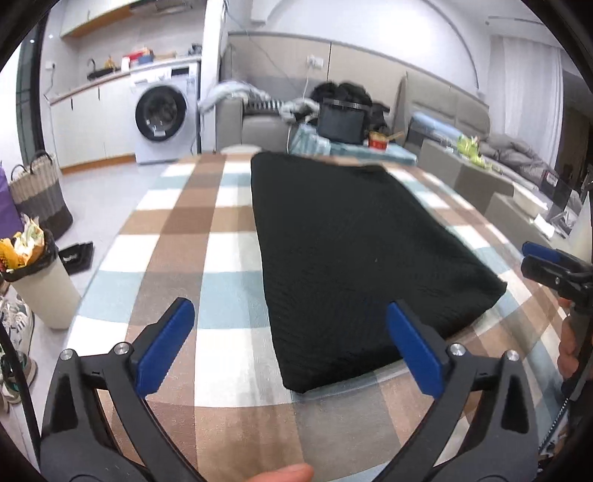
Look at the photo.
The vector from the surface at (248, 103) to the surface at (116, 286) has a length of 1957 mm.
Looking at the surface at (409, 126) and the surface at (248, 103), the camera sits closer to the surface at (248, 103).
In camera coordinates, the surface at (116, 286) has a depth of 171 mm.
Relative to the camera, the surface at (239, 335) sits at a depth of 172 mm.
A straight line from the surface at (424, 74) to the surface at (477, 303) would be 3908 mm long.
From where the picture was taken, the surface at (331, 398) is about 135 mm away.
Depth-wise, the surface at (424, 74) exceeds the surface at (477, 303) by 2290 mm.
